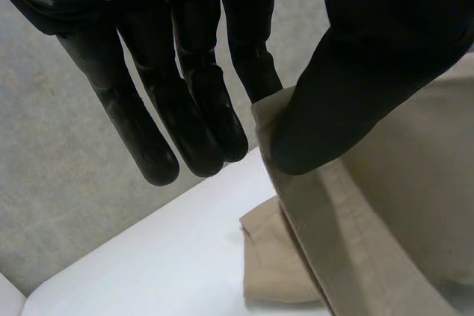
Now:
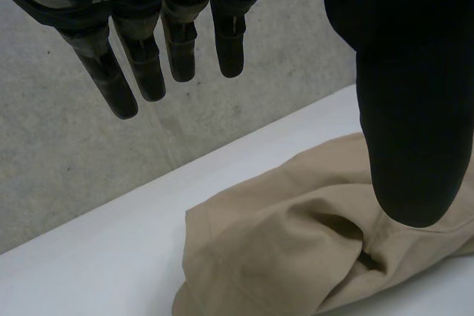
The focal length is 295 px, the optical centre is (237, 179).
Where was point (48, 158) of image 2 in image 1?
[117, 176]
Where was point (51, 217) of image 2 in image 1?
[122, 221]
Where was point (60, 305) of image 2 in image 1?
[151, 285]
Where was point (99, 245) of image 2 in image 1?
[166, 242]
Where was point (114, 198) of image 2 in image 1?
[167, 202]
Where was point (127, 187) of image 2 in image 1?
[176, 192]
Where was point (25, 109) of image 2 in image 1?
[98, 141]
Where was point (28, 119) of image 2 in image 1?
[100, 148]
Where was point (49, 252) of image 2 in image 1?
[129, 248]
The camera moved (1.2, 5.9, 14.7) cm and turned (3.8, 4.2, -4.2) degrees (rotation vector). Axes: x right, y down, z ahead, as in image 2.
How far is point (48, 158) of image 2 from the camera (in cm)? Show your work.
Match in image 1: (117, 176)
Lens distortion: small
With the camera's turn undone = (117, 176) rotated by (-3.8, -4.2, 4.2) degrees = (91, 186)
Parallax in x = 91 - 48 = 43 px
Pixels from centre = 91 - 237 = -146 px
Depth = (focal length * move right - pixels from centre * move ahead) / parallax = (295 * 1.2 - (-146) * 14.7) / 43 = (354 - (-2146.2)) / 43 = 2500.2 / 43 = 58.1 cm
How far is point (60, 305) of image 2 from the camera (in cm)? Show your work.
Match in image 1: (151, 285)
Lens distortion: small
With the camera's turn undone = (151, 285) rotated by (-3.8, -4.2, 4.2) degrees = (116, 303)
Parallax in x = 116 - 60 = 56 px
Pixels from centre = 116 - 237 = -121 px
Depth = (focal length * move right - pixels from centre * move ahead) / parallax = (295 * 1.2 - (-121) * 14.7) / 56 = (354 - (-1778.7)) / 56 = 2132.7 / 56 = 38.1 cm
